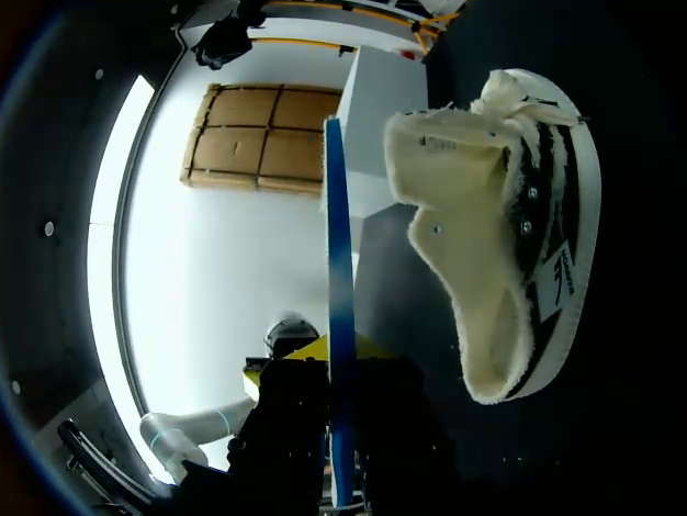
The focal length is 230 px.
the surface at [293, 110] further from lens than the surface at [365, 79]
Reply YES or NO.
YES

how far away is the surface at [211, 365] from the camera in this shot
[meters]
1.44

I want to know how far the surface at [190, 261] is from the camera. [meters]
1.39

Along the viewing direction, how far away is the surface at [194, 402] (meters)?
1.38

How far does the surface at [263, 88] lie from the point of view of this shot (meters)?
1.28

Let me check the distance from the surface at [292, 236] to the surface at [365, 79]. [meters]
1.26

What's the depth of the surface at [292, 236] in this frame (meters)?
1.50

